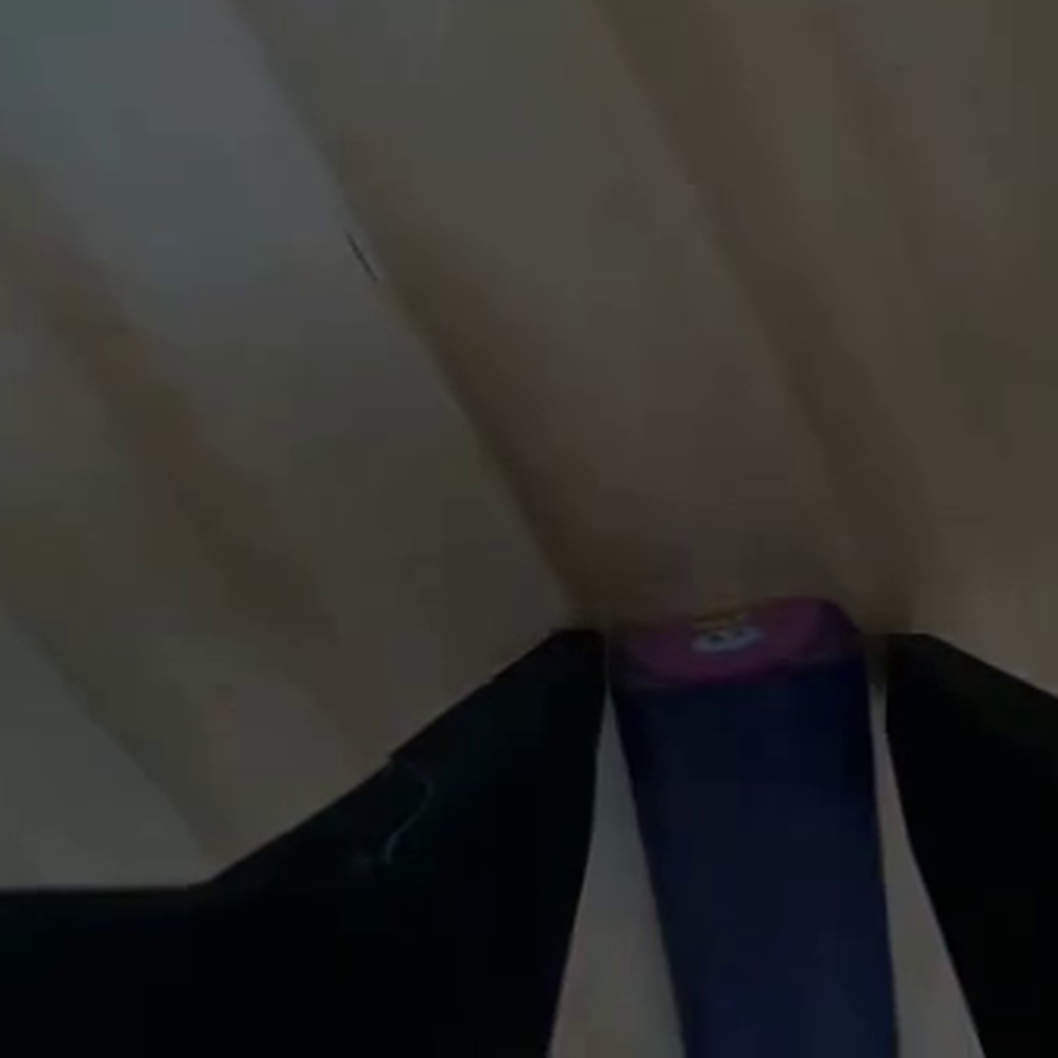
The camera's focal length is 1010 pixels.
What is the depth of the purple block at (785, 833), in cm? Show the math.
Physical size ≈ 2.4 cm
Opposite edges: (645, 844), (875, 826)
Apparent size = √((875 - 645)² + (844 - 826)²) = 231 px
Distance = focal length · physical size / apparent size = 1010 · 2.4 / 231 = 10.5 cm
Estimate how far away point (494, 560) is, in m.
0.101
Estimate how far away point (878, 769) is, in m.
0.114
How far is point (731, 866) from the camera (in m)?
0.103
